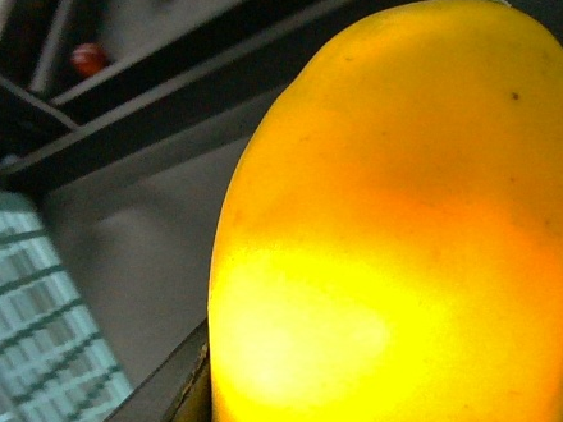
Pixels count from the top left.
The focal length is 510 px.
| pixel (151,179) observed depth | 75 cm |
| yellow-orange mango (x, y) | (402,269) |
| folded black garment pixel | not found |
